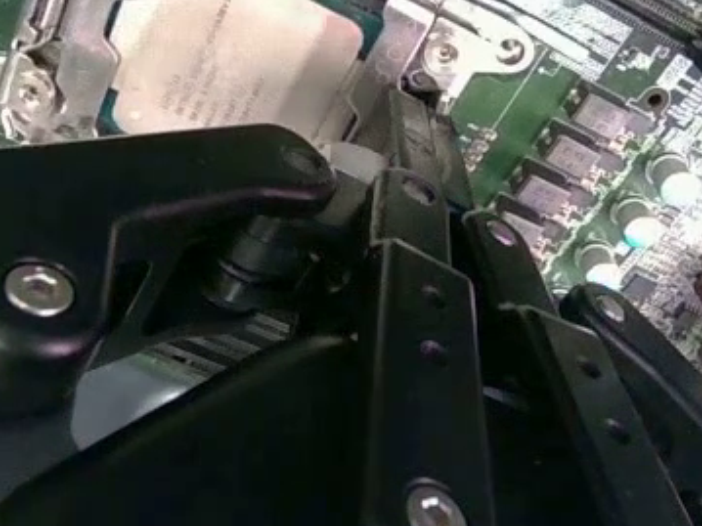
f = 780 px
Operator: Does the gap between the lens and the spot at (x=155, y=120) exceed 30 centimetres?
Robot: no
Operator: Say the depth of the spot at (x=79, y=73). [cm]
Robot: 15.1 centimetres
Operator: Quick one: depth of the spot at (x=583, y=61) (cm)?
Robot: 15.2 centimetres
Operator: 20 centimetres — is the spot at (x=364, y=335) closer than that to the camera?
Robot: yes
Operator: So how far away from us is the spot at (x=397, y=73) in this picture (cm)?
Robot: 15.1 centimetres
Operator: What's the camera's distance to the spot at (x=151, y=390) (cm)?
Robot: 20.7 centimetres
